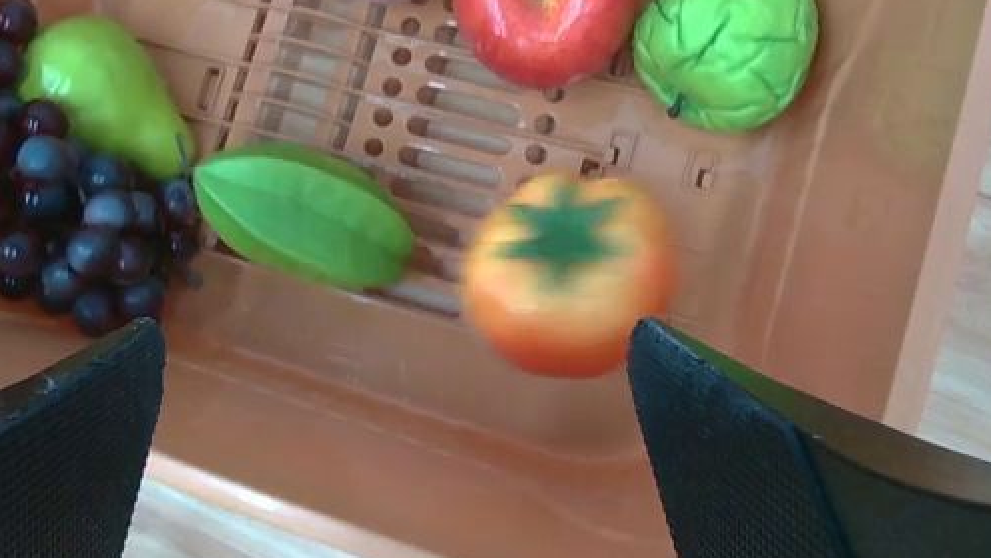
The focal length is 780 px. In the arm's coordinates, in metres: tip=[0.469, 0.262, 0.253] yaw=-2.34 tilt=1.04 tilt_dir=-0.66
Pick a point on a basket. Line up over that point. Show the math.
Basket: at (900, 52)
Where the gripper would land: (484, 345)
Gap right in the image ≈ 0.141 m
Gap up in the image ≈ 0.090 m
Image right, in the arm's axes = (cos(yaw), sin(yaw)) = (cos(-2.34), sin(-2.34)) = (-0.696, -0.718)
Image up, in the arm's axes = (-sin(yaw), cos(yaw)) = (0.718, -0.696)
Move = gap right × image right + gap up × image up = 0.141 × (-0.696, -0.718) + 0.090 × (0.718, -0.696) = (-0.034, -0.164) m
Target = tip + move = (0.469, 0.262) + (-0.034, -0.164) = (0.435, 0.098) m
Distance to move = √((-0.034)² + (-0.164)²) = 0.167 m
Lined up before the move (within 0.02 m)? 0.167 ≥ 0.02, so no
